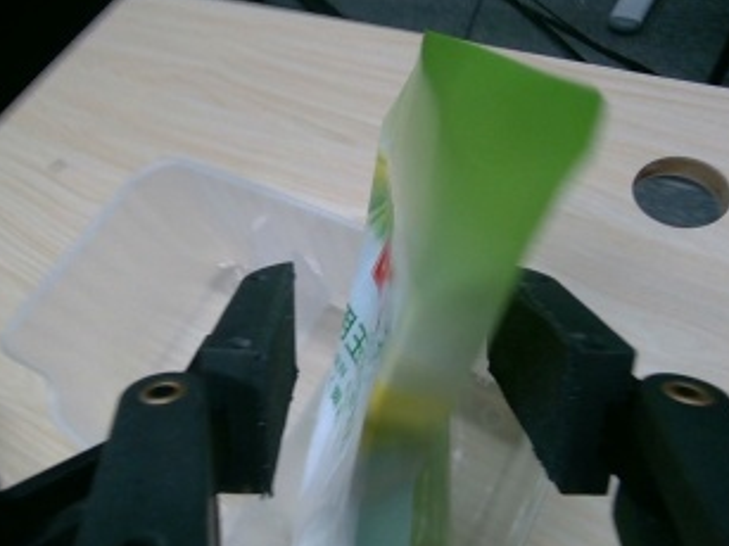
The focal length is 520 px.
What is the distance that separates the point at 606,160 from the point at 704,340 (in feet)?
0.40

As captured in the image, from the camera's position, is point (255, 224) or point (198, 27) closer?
point (255, 224)

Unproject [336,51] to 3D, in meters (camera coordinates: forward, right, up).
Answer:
(0.421, -0.023, 0.182)

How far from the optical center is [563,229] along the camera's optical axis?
11.98 inches

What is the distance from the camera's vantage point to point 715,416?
6.4cm

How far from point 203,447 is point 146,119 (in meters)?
0.43

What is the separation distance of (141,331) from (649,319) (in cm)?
28.3

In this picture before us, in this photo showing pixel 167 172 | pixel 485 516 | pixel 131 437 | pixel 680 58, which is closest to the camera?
pixel 131 437

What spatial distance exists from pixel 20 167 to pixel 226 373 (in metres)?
0.47

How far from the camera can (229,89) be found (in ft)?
1.40

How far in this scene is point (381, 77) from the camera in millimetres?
396

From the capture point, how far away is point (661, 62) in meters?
1.15

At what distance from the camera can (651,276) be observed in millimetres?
280

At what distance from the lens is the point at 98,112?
44.9 centimetres

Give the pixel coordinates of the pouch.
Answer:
[442,283]

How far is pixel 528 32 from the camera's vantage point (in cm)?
128.9

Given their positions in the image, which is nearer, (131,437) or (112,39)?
(131,437)

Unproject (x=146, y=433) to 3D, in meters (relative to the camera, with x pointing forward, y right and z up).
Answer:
(0.060, -0.026, -0.019)
